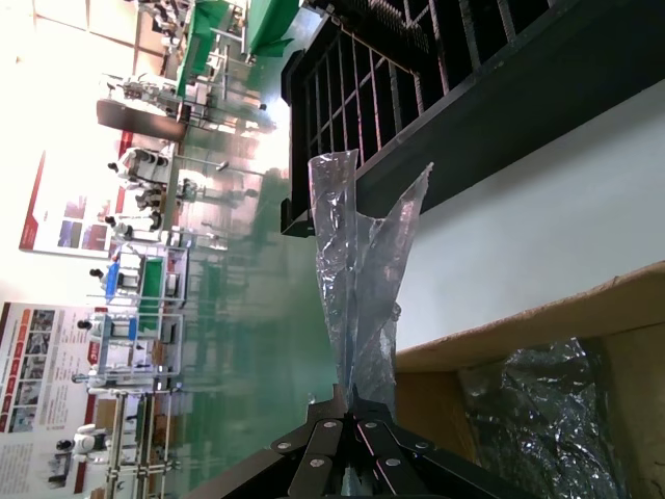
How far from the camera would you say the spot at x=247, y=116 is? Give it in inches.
The camera is 172.1 in from the spot at x=247, y=116.
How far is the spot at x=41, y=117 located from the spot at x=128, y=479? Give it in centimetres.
Looks like 528.1 cm.
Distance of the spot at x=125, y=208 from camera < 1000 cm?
yes
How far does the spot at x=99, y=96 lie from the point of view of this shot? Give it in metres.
Around 5.945 m.
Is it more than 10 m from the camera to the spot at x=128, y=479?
no
